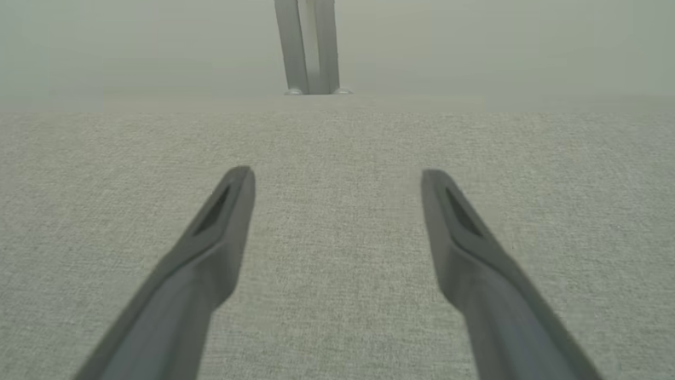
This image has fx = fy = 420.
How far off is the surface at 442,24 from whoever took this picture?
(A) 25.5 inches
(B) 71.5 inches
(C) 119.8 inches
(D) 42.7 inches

A

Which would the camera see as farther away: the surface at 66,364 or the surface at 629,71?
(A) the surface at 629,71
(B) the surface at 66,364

A

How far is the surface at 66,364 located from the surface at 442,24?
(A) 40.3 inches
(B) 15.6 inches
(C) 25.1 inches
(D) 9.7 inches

C

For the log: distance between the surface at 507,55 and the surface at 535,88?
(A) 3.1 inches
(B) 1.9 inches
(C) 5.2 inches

A

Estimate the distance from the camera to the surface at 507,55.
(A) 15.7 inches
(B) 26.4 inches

B

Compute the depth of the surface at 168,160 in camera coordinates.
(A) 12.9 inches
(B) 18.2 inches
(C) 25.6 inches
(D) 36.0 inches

A

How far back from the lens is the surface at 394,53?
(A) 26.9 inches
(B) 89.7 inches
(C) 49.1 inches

A

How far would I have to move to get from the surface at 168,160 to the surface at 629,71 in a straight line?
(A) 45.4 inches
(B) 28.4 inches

B

